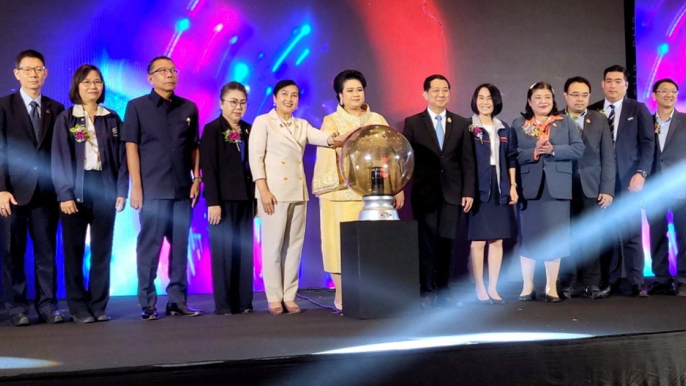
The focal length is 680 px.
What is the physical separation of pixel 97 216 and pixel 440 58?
3528 mm

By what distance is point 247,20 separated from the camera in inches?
226

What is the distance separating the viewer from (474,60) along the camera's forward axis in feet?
20.8

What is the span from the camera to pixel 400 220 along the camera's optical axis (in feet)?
12.2

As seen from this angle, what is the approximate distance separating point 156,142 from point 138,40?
1.71 m

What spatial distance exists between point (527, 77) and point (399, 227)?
135 inches

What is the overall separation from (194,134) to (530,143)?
2.22 metres

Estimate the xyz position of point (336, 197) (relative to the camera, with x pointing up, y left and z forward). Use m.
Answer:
(-0.03, 0.04, 4.30)

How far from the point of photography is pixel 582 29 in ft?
21.8

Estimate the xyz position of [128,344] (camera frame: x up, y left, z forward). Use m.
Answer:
(-0.65, 0.92, 2.92)

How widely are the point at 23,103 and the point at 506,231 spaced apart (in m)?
3.10

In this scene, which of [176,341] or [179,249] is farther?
[179,249]

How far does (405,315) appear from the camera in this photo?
3654 millimetres

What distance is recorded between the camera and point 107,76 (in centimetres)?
542

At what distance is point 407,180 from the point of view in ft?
13.1

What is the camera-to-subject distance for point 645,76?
6.63 metres

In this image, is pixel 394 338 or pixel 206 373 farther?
pixel 394 338

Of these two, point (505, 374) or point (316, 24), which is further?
point (316, 24)

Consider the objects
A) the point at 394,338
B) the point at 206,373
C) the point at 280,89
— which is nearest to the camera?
the point at 206,373

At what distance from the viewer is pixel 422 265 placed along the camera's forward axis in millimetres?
4356

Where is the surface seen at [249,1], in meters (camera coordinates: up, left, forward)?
(1.62, 0.79, 5.77)

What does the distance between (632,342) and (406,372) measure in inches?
34.6

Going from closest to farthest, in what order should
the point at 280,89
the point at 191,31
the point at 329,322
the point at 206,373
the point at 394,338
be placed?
the point at 206,373 → the point at 394,338 → the point at 329,322 → the point at 280,89 → the point at 191,31
